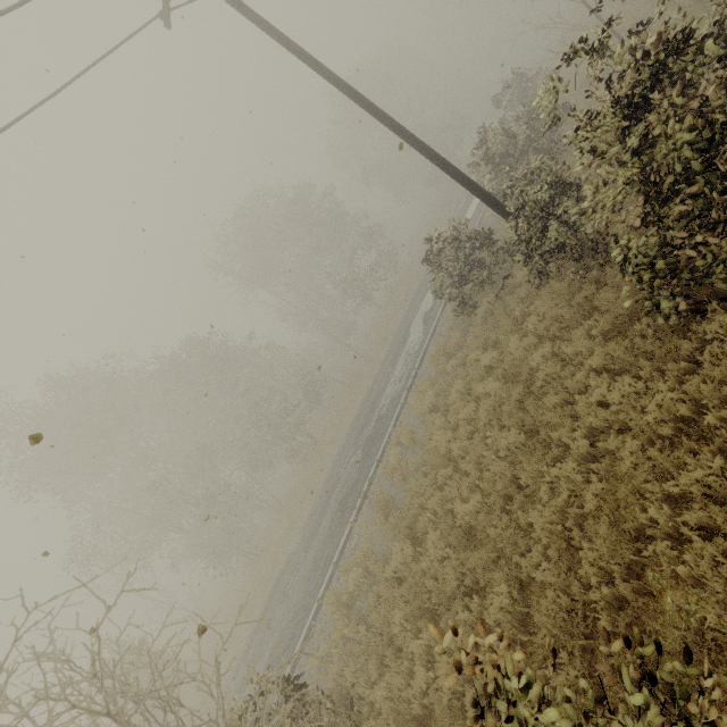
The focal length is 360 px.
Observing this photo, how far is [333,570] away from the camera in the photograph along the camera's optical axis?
1217cm

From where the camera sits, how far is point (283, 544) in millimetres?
20766

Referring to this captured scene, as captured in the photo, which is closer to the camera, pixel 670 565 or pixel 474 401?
pixel 670 565

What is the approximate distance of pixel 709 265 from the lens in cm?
489

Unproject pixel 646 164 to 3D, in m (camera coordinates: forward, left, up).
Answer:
(4.63, -3.61, 2.54)

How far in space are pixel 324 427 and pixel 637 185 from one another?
82.9 ft

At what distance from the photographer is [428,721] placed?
6.03m

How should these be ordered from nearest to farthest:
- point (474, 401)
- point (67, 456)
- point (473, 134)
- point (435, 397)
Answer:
point (474, 401)
point (435, 397)
point (67, 456)
point (473, 134)

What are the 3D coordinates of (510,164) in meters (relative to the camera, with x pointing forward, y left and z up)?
(14.35, -5.81, 7.87)

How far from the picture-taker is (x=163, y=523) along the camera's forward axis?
20141mm

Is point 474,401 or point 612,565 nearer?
point 612,565

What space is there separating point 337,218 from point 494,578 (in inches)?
1131

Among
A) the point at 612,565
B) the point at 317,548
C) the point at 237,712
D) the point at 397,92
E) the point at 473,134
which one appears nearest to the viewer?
the point at 612,565

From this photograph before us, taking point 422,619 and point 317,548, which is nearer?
point 422,619

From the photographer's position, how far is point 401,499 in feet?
35.7

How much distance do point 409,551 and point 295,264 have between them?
32260mm

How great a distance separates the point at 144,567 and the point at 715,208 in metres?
32.2

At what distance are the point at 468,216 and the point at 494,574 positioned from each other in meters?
22.6

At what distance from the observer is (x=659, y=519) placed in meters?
4.26

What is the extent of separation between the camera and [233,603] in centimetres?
2322
